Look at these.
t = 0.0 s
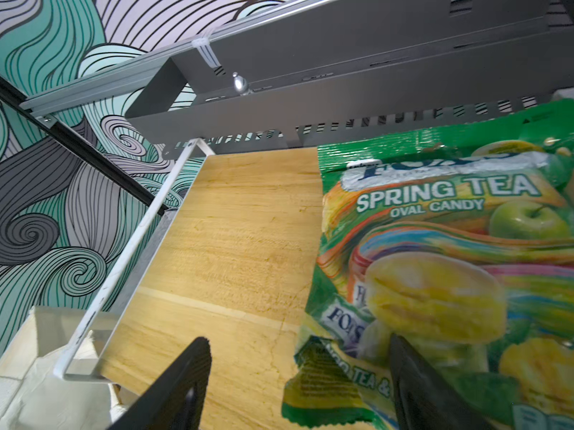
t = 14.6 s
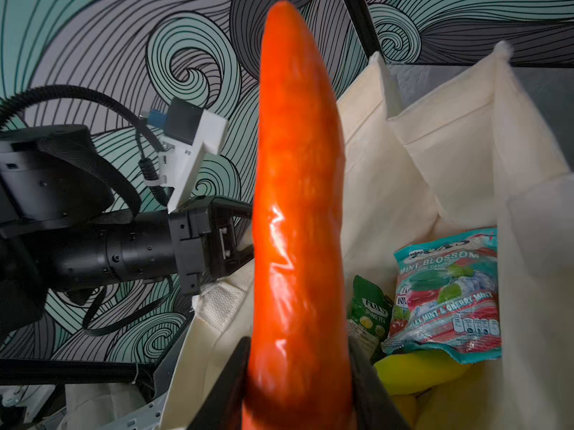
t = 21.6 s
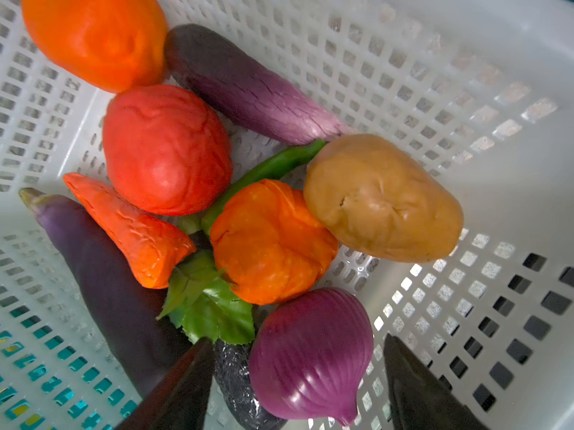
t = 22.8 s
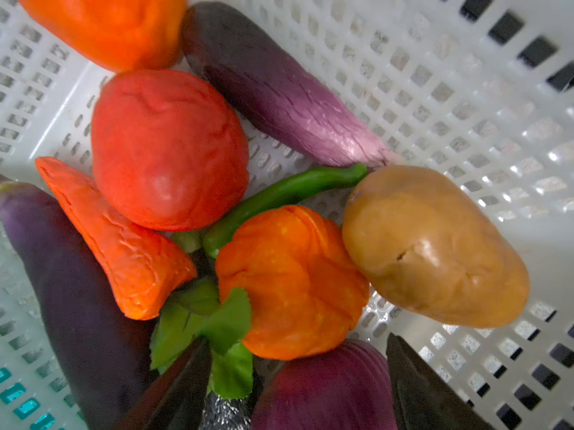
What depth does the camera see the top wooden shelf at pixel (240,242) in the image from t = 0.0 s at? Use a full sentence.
The z-distance from the camera to the top wooden shelf at pixel (240,242) in the image from t = 0.0 s is 19.1 centimetres.
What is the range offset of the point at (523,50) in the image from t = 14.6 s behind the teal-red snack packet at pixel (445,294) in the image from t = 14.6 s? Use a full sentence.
Subtracting the depth of the teal-red snack packet at pixel (445,294) in the image from t = 14.6 s from that of the point at (523,50) in the image from t = 14.6 s gives 17.6 centimetres.
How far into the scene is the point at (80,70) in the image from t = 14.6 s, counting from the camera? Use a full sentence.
In camera coordinates, the point at (80,70) in the image from t = 14.6 s has a depth of 39.2 centimetres.
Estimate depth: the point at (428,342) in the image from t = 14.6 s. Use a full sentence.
Along the camera's viewing axis, the point at (428,342) in the image from t = 14.6 s is 23.4 centimetres out.
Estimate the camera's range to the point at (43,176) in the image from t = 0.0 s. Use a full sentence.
The point at (43,176) in the image from t = 0.0 s lies at roughly 60.8 centimetres from the camera.
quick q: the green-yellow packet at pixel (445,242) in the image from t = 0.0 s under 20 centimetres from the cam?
yes
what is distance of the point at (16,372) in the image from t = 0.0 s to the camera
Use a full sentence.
The point at (16,372) in the image from t = 0.0 s lies at roughly 31.4 centimetres from the camera.
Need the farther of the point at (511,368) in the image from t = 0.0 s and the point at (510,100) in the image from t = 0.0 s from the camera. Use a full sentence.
Looking at the point at (511,368) in the image from t = 0.0 s and the point at (510,100) in the image from t = 0.0 s, the one further back is the point at (510,100) in the image from t = 0.0 s.
